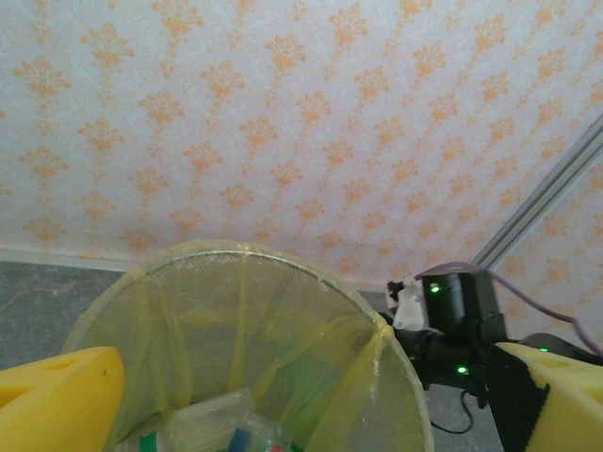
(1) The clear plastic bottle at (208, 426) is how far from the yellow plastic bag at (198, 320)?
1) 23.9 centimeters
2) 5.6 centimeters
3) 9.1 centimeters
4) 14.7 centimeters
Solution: 4)
